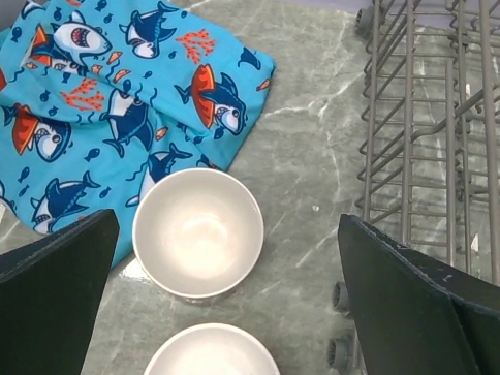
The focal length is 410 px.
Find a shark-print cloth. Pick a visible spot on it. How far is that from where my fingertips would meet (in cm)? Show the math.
Where the fingertips would meet: at (226, 222), depth ≈ 14.9 cm
Shark-print cloth: at (116, 91), depth ≈ 42.4 cm
Forward = object depth − fingertip depth = 42.4 − 14.9 = 27.5 cm
Right of the fingertips ≈ -12.6 cm
Down from the fingertips ≈ -10.4 cm
Distance = √(forward² + right² + down²) = √(27.5² + (-12.6)² + (-10.4)²) = 32.0 cm
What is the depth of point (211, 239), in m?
0.410
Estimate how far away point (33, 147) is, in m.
0.411
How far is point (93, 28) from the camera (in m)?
0.430
